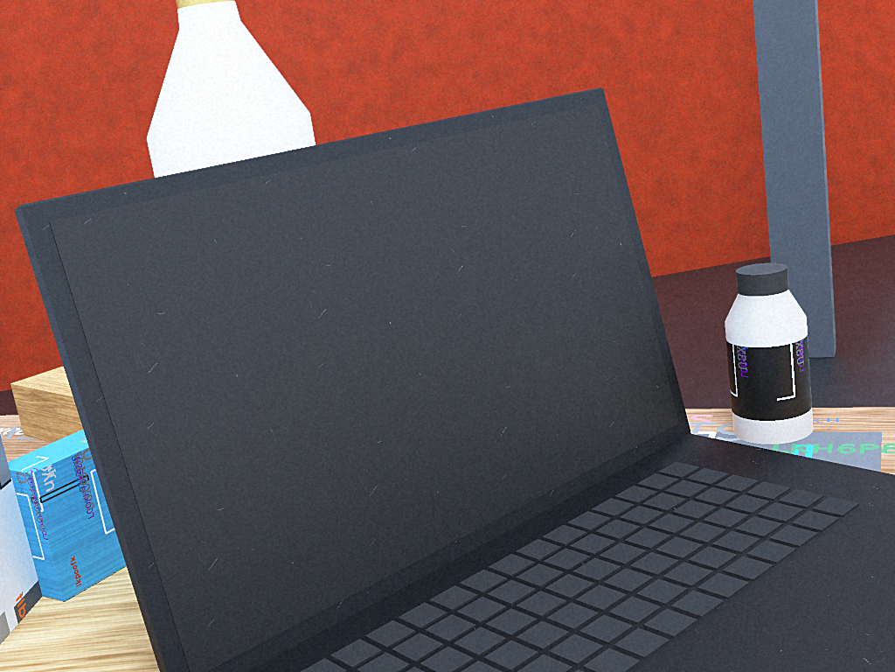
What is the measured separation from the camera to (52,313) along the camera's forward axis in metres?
0.44

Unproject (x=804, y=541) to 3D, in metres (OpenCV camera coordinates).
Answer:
(0.166, 0.096, 0.513)

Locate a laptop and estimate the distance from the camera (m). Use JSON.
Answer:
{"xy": [434, 421], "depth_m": 0.547}

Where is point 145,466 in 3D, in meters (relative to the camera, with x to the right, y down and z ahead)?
(-0.124, 0.054, 0.452)

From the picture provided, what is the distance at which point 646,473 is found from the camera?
61.7 cm

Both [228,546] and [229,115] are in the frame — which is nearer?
[228,546]

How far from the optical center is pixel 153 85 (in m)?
3.89

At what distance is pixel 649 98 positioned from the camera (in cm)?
416.7

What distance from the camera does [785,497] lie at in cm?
56.0

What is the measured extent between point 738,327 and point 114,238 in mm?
372

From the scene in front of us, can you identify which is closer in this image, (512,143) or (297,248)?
(297,248)

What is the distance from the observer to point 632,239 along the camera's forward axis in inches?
25.60

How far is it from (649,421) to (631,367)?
0.113 ft

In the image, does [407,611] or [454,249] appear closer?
[407,611]

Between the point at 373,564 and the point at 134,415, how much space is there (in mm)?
137

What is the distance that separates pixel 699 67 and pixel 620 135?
392 mm

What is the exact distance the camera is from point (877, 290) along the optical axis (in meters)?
3.68

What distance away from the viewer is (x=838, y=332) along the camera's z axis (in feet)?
10.77
